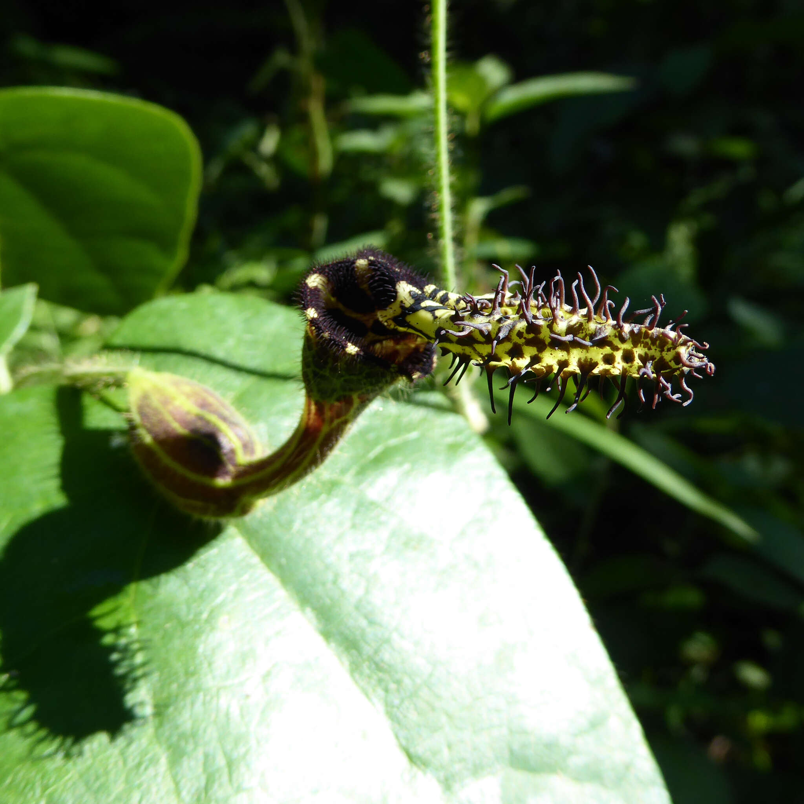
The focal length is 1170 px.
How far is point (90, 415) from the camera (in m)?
0.12
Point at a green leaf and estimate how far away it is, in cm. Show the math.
Position in the image: (635, 461)
Edges: (497, 394), (758, 536)
Apparent span = √((758 − 497)² + (536 − 394)²) = 297 px
Real span ≈ 3.8 cm
Depth = focal length × real span ÷ apparent span = 1170 × 3.8 ÷ 297 = 15.0 cm
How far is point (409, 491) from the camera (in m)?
0.12
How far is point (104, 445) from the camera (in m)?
0.12
